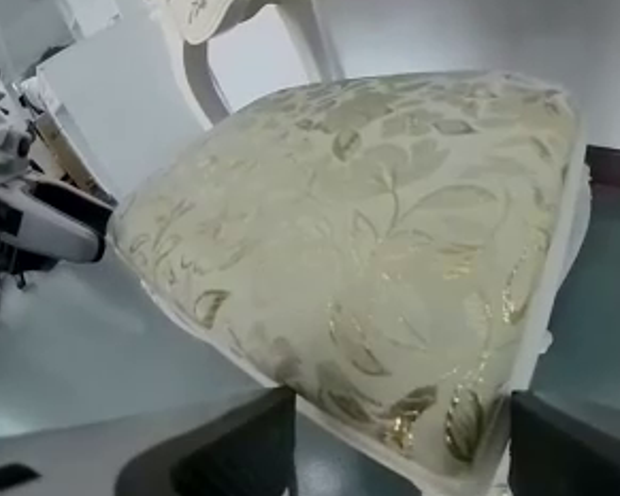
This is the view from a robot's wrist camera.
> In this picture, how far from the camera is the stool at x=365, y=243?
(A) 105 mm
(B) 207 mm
(A)
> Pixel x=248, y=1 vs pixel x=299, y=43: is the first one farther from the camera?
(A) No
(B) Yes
(A)
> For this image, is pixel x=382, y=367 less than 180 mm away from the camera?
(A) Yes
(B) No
(A)
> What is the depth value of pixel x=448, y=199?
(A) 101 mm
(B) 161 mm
(A)
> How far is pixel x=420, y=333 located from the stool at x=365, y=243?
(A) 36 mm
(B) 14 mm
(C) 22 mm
(A)
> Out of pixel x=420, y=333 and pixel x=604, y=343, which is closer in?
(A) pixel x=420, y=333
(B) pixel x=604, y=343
(A)
